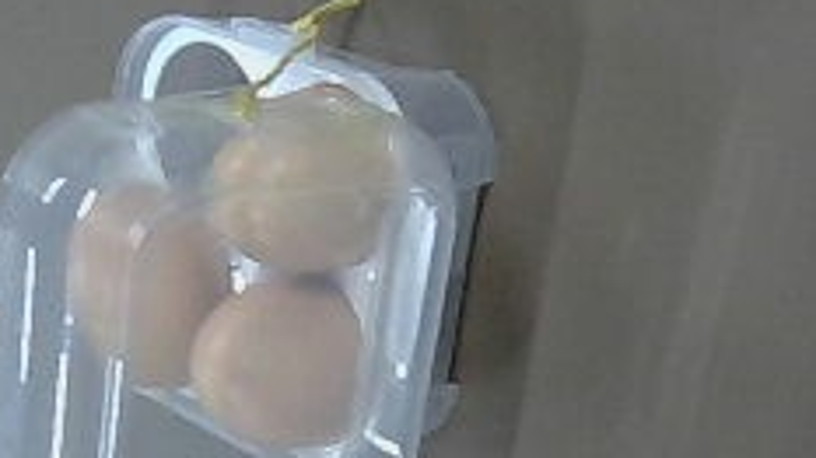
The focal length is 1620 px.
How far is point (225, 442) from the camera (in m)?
0.31
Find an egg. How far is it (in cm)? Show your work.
Pixel: (281, 340)
Edges: (278, 277), (278, 445)
Apparent span = 445 - 277 = 168 px
Physical span: about 3.4 cm
Distance = focal length * physical span / apparent span = 1620 * 3.4 / 168 = 32.8 cm
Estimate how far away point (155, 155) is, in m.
0.29
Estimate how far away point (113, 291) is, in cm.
28.5
